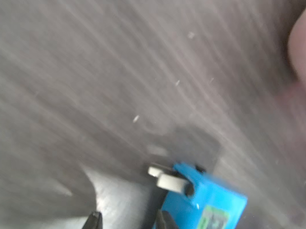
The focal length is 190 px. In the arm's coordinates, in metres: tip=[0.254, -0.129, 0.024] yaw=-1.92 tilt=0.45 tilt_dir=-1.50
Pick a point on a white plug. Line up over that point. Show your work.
White plug: pixel (167, 182)
Where the gripper would land: (119, 208)
Error right in the picture: about 0.020 m
Error up in the picture: about 0.019 m
Picture right, in the arm's axes = (cos(yaw), sin(yaw)) = (cos(-1.92), sin(-1.92)) = (-0.342, -0.940)
Picture up, in the arm's axes = (-sin(yaw), cos(yaw)) = (0.940, -0.342)
Move = error right * picture right + error up * picture up = 0.020 * (-0.342, -0.940) + 0.019 * (0.940, -0.342) = (0.011, -0.025) m
New position = tip + move = (0.254, -0.129) + (0.011, -0.025) = (0.265, -0.154) m
Distance to move = sqrt(0.011^2 + (-0.025)^2) = 0.027 m
Lined up to begin with (within 0.02 m)? 0.027 >= 0.02, so no
